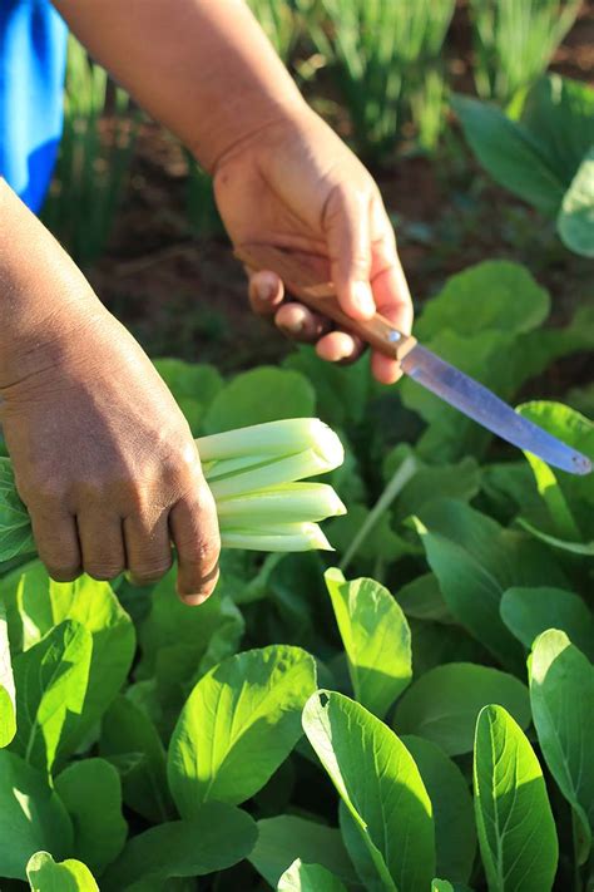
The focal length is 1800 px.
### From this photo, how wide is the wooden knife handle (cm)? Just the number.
2.3

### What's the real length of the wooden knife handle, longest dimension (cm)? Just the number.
10.0

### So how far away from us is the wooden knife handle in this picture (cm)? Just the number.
89.6

